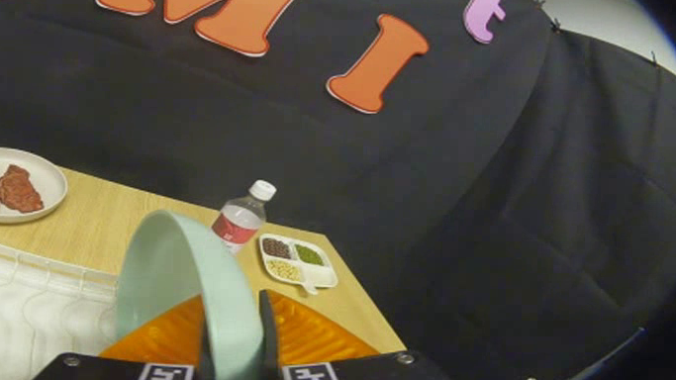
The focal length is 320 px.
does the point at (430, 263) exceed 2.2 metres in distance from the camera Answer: No.
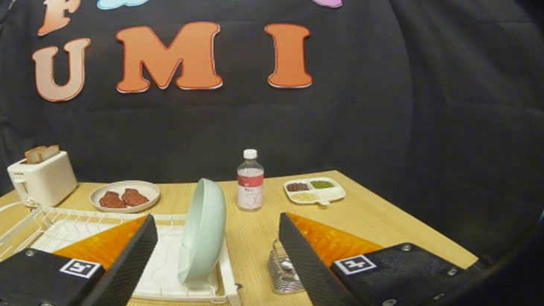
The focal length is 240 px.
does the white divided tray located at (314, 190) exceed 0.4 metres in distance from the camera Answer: Yes.
